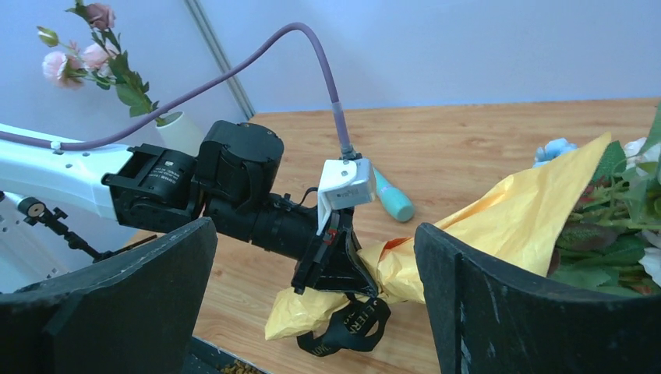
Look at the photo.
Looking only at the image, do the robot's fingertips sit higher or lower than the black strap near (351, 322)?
higher

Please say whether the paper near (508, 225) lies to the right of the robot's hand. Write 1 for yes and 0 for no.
1

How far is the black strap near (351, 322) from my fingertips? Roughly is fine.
267 millimetres

